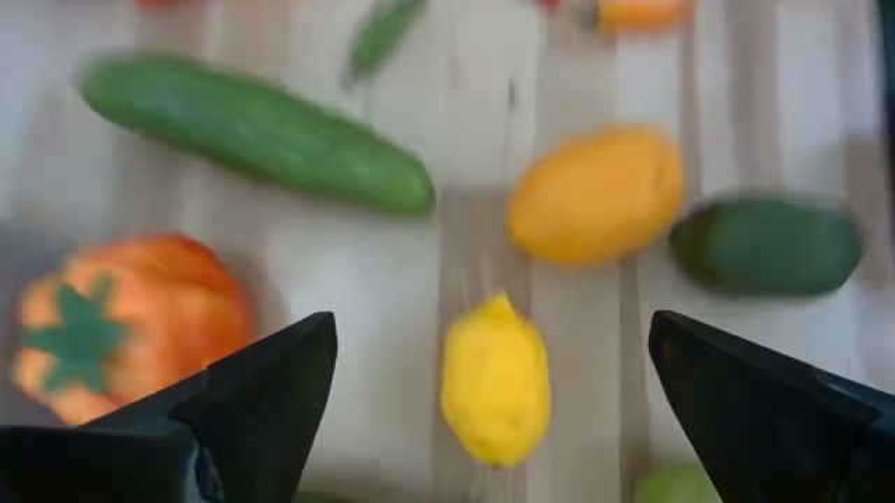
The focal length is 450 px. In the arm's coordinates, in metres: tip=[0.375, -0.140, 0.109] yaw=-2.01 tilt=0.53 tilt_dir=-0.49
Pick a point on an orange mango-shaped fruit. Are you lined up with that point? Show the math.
Orange mango-shaped fruit: at (597, 193)
Going straight down, the gripper lands at: (473, 336)
Error right in the image: about 0.051 m
Error up in the image: about 0.057 m
Image right, in the arm's axes = (cos(yaw), sin(yaw)) = (cos(-2.01), sin(-2.01)) = (-0.425, -0.905)
Image up, in the arm's axes = (-sin(yaw), cos(yaw)) = (0.905, -0.425)
Move = error right * image right + error up * image up = 0.051 * (-0.425, -0.905) + 0.057 * (0.905, -0.425) = (0.030, -0.070) m
New position = tip + move = (0.375, -0.140) + (0.030, -0.070) = (0.405, -0.210) m
Distance to move = sqrt(0.030^2 + (-0.070)^2) = 0.076 m
Lined up (within 0.02 m)? 0.076 >= 0.02, so no
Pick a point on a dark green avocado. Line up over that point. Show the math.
Dark green avocado: at (768, 243)
Going straight down, the gripper lands at: (473, 336)
Error right in the image: about 0.124 m
Error up in the image: about 0.037 m
Image right, in the arm's axes = (cos(yaw), sin(yaw)) = (cos(-2.01), sin(-2.01)) = (-0.425, -0.905)
Image up, in the arm's axes = (-sin(yaw), cos(yaw)) = (0.905, -0.425)
Move = error right * image right + error up * image up = 0.124 * (-0.425, -0.905) + 0.037 * (0.905, -0.425) = (-0.019, -0.128) m
New position = tip + move = (0.375, -0.140) + (-0.019, -0.128) = (0.356, -0.268) m
Distance to move = sqrt((-0.019)^2 + (-0.128)^2) = 0.129 m
Lined up to begin with (within 0.02 m)? 0.129 >= 0.02, so no
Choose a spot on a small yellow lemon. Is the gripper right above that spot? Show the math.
Small yellow lemon: at (497, 377)
Going straight down, the gripper lands at: (473, 336)
Error right in the image: about 0.009 m
Error up in the image: about -0.016 m
Image right, in the arm's axes = (cos(yaw), sin(yaw)) = (cos(-2.01), sin(-2.01)) = (-0.425, -0.905)
Image up, in the arm's axes = (-sin(yaw), cos(yaw)) = (0.905, -0.425)
Move = error right * image right + error up * image up = 0.009 * (-0.425, -0.905) + (-0.016) * (0.905, -0.425) = (-0.018, -0.001) m
New position = tip + move = (0.375, -0.140) + (-0.018, -0.001) = (0.357, -0.141) m
Distance to move = sqrt((-0.018)^2 + (-0.001)^2) = 0.018 m
Lined up (within 0.02 m)? 0.018 < 0.02, so yes
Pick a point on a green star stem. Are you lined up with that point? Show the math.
Green star stem: at (80, 338)
Going straight down, the gripper lands at: (473, 336)
Error right in the image: about -0.142 m
Error up in the image: about -0.001 m
Image right, in the arm's axes = (cos(yaw), sin(yaw)) = (cos(-2.01), sin(-2.01)) = (-0.425, -0.905)
Image up, in the arm's axes = (-sin(yaw), cos(yaw)) = (0.905, -0.425)
Move = error right * image right + error up * image up = -0.142 * (-0.425, -0.905) + (-0.001) * (0.905, -0.425) = (0.059, 0.129) m
New position = tip + move = (0.375, -0.140) + (0.059, 0.129) = (0.434, -0.011) m
Distance to move = sqrt(0.059^2 + 0.129^2) = 0.142 m
Lined up (within 0.02 m)? 0.142 >= 0.02, so no
